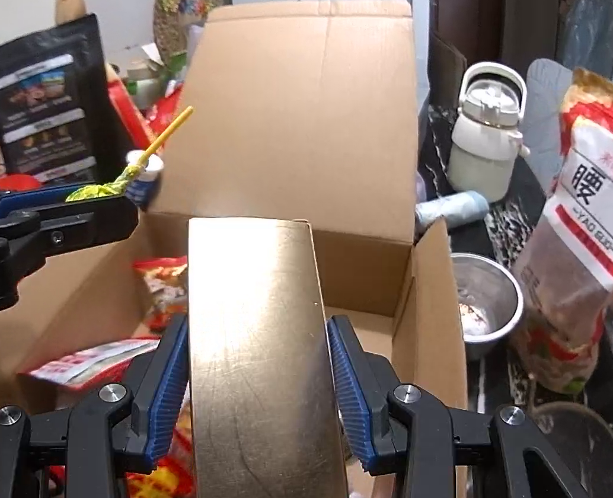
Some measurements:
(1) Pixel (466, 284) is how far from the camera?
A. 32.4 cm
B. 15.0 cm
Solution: A.
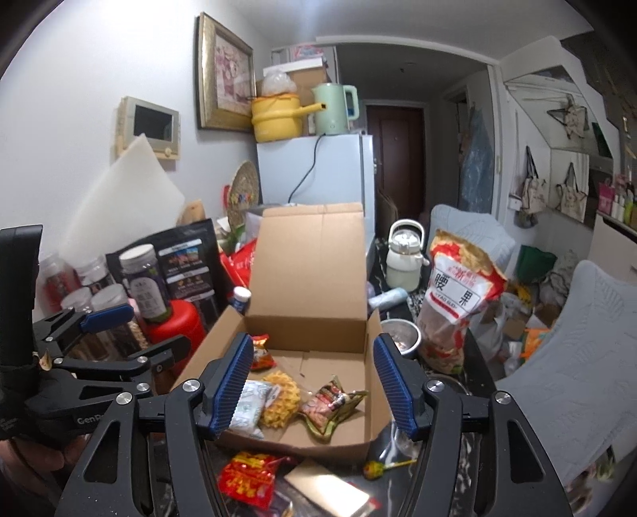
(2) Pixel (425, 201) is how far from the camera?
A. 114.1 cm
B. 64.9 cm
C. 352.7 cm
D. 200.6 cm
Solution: C.
